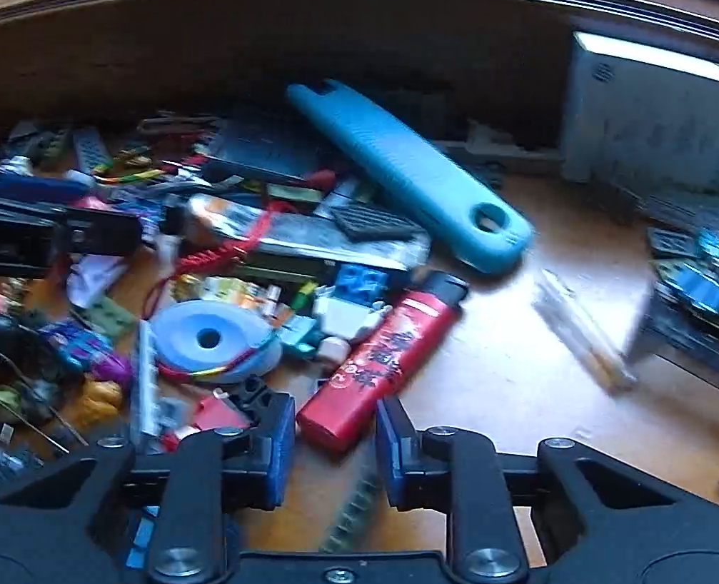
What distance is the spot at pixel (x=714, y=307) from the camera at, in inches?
7.3in
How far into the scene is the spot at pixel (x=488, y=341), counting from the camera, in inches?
7.8in
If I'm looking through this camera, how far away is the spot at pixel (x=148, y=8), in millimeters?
265mm
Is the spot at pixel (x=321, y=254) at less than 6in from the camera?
nope
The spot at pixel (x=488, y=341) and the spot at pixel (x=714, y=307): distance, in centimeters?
10.0cm
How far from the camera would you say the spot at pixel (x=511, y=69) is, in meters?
0.265m
